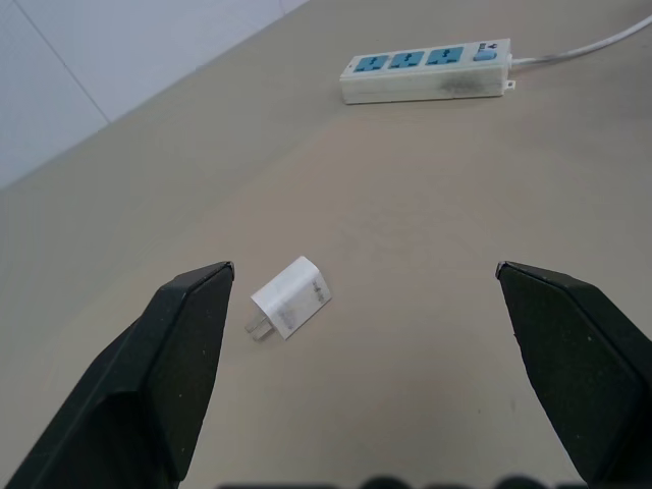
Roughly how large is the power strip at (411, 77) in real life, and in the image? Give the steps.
Real size ~ 16.2 cm
Opposite edges: (341, 85), (510, 66)
Size in the image = sqrt((510 - 341)**2 + (85 - 66)**2) = 170 px
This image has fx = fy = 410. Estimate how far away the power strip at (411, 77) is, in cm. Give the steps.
Depth = focal length * real size / size in the image = 410 * 16.2 / 170 = 39.1 cm
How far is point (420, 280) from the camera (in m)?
0.266
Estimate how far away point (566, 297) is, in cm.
7.4
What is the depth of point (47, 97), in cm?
55.1
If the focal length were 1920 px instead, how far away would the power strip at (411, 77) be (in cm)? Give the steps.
Depth = focal length * real size / size in the image = 1920 * 16.2 / 170 = 183.0 cm
